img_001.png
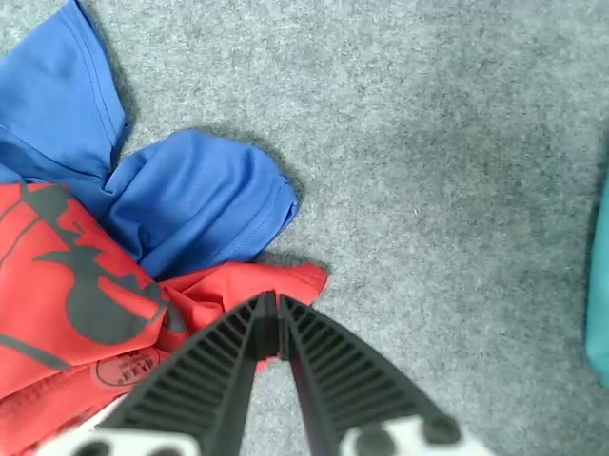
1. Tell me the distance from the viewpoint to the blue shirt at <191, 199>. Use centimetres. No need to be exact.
26 centimeters
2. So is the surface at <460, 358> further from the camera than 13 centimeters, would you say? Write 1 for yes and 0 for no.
1
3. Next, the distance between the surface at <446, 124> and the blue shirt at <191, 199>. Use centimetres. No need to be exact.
16 centimeters
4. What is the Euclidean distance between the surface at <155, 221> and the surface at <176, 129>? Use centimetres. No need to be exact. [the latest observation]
6 centimeters
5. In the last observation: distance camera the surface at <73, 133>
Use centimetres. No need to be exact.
27 centimeters
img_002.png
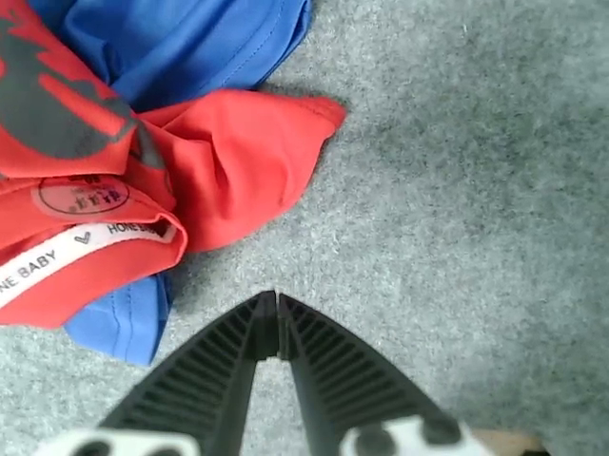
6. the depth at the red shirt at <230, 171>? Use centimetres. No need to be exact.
19 centimeters
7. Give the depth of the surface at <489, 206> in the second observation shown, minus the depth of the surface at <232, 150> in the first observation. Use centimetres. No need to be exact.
-5 centimeters
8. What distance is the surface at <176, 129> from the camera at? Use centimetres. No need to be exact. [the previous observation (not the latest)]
27 centimeters
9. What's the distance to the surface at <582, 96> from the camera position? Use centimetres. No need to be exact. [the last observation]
19 centimeters
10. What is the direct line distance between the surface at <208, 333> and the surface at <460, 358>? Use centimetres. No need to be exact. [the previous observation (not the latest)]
19 centimeters
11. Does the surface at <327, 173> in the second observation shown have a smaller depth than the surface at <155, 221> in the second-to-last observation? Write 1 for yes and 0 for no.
1
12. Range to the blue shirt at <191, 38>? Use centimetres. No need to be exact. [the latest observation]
20 centimeters
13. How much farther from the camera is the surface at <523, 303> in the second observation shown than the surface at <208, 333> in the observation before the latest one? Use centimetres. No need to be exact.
10 centimeters
